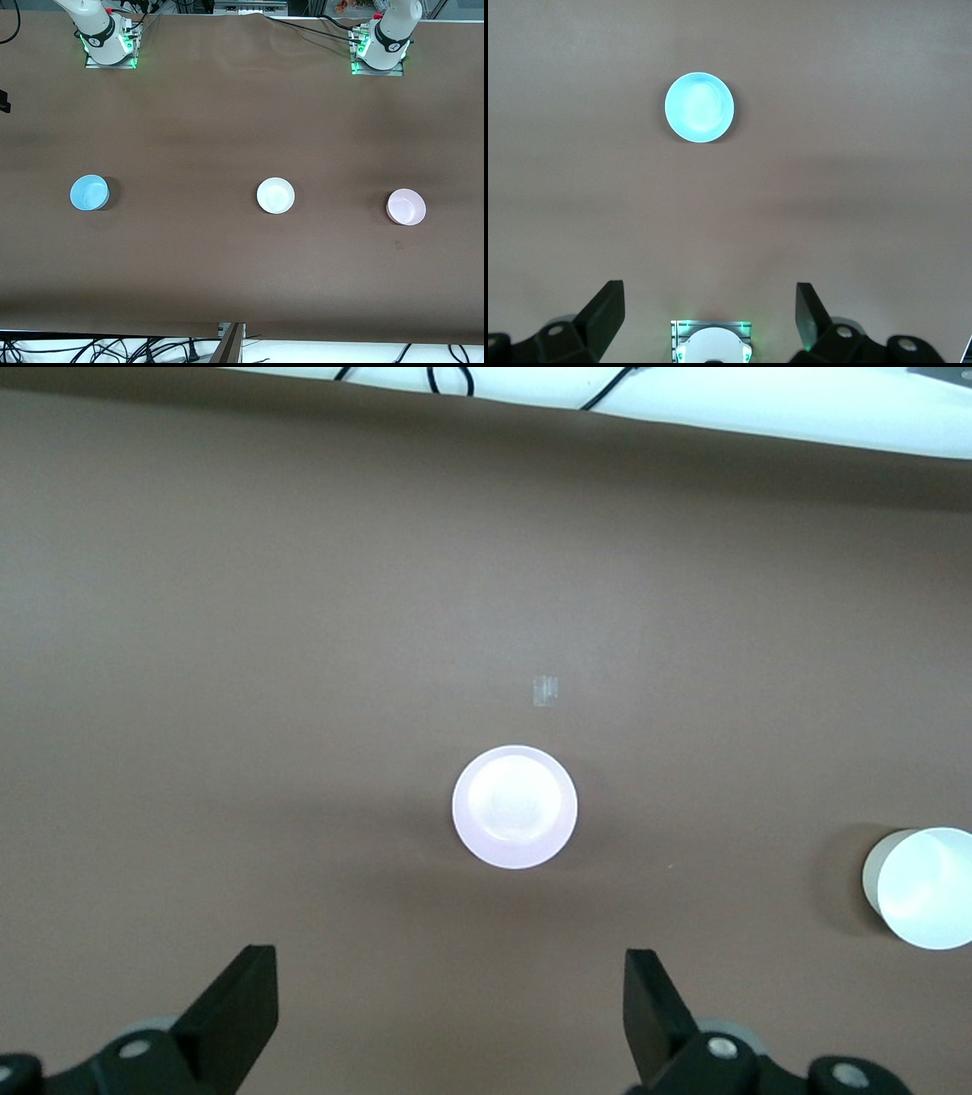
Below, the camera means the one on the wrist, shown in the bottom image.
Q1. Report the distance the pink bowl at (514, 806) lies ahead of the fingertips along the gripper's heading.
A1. 43.1 cm

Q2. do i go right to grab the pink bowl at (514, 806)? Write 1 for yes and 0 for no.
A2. 1

